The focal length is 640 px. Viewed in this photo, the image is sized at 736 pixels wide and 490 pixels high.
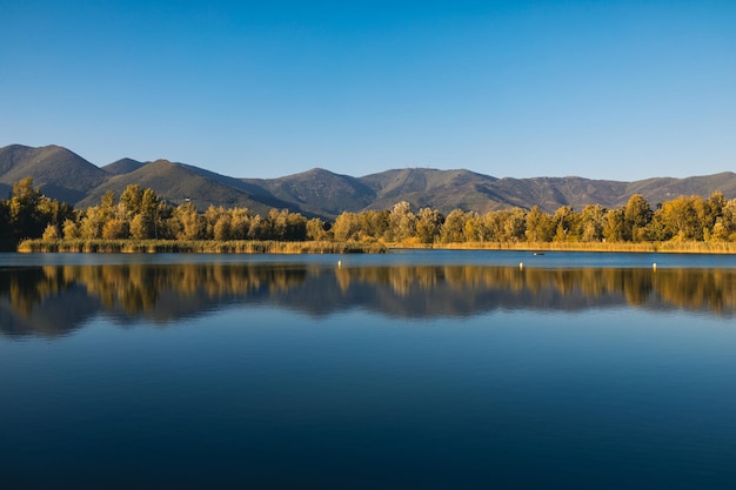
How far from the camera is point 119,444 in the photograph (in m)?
10.3

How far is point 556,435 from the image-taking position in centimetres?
1088

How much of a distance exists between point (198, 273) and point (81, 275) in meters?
8.27

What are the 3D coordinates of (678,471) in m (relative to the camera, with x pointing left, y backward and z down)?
(-4.55, -9.32, 3.32)

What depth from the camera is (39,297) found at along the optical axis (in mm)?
31359

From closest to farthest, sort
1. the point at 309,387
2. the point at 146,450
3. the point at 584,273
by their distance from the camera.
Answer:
1. the point at 146,450
2. the point at 309,387
3. the point at 584,273

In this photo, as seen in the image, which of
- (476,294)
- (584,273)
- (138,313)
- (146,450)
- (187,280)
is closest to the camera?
(146,450)

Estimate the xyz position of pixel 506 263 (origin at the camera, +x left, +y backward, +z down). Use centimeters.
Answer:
(-1488, -6862, 203)

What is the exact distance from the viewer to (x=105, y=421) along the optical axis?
1155cm

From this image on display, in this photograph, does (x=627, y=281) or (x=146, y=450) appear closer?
(x=146, y=450)

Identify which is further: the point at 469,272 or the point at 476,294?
the point at 469,272

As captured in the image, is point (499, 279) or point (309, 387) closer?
point (309, 387)

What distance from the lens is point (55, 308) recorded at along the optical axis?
91.3ft

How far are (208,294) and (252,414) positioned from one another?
23.3 m

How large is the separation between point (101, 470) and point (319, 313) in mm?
18069

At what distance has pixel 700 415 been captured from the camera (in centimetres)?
1217

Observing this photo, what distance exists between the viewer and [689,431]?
11133mm

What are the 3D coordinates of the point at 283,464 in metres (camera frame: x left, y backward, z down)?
(1.25, -9.47, 3.27)

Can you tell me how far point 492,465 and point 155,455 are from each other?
514 centimetres

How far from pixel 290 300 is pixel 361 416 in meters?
20.4

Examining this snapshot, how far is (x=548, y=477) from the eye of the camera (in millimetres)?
9047

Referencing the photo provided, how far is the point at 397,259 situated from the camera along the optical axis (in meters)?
78.9

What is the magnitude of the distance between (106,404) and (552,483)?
8643mm
